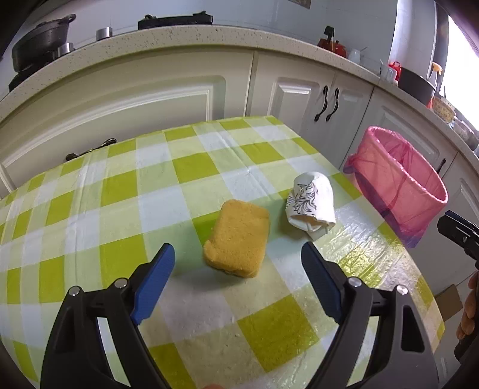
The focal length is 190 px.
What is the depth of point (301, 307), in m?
0.141
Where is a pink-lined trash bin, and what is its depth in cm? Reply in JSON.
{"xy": [393, 176], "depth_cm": 21.5}
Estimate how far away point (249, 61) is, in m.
0.314
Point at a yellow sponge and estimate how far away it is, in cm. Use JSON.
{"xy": [235, 249], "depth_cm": 14.6}
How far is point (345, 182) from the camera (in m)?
0.271
